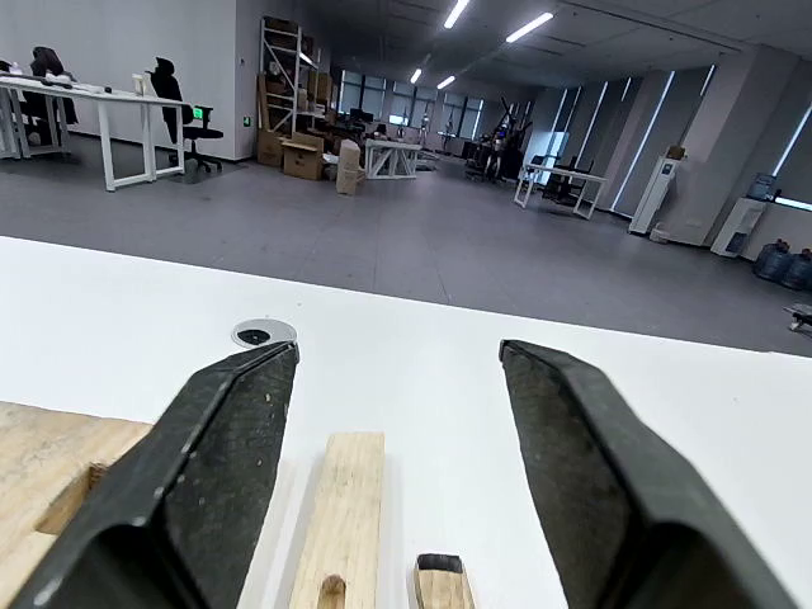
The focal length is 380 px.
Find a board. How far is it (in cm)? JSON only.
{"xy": [336, 576], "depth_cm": 17.2}
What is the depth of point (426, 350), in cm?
38.9
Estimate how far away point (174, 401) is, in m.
0.07
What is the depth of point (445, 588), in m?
0.19
